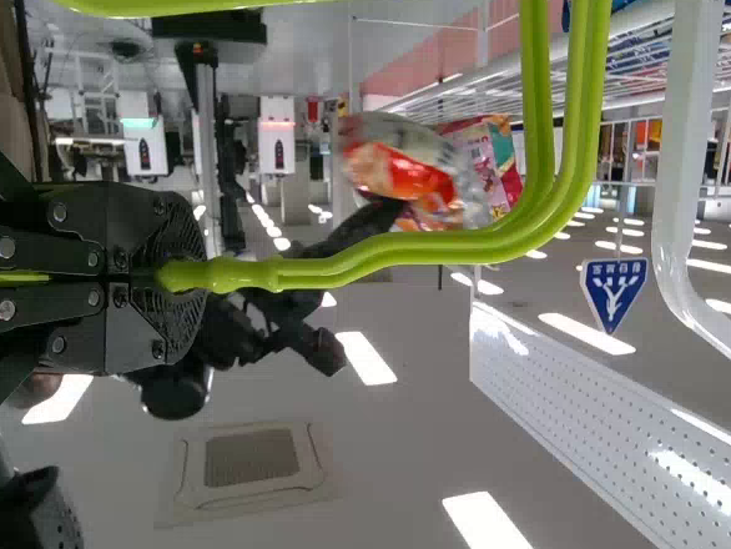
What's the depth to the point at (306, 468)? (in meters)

2.747 meters.

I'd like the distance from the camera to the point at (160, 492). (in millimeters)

2595 millimeters.

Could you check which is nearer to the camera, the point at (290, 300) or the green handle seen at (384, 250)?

The green handle seen at (384, 250).

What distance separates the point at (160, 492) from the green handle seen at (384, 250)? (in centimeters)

292.1 centimeters.

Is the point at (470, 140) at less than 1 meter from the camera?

Yes.

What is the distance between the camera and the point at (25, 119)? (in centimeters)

146.9 centimeters.

